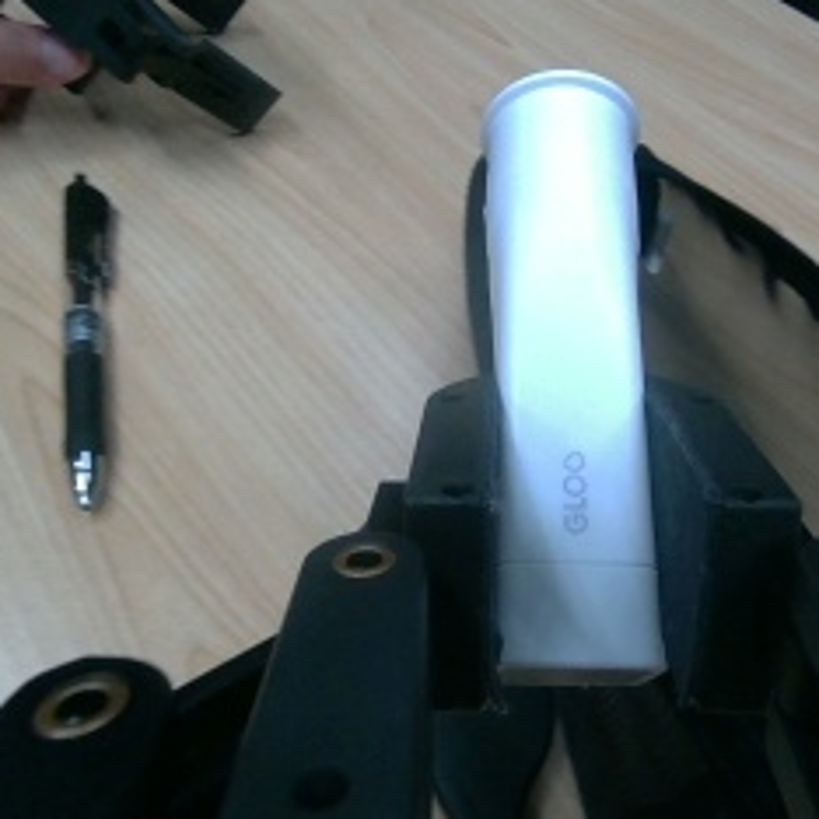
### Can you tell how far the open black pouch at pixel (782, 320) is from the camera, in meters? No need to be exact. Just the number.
0.21

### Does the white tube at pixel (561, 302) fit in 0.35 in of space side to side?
No

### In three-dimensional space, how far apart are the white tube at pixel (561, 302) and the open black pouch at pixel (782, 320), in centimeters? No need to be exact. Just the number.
12

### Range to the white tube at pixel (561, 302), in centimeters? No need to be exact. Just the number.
11

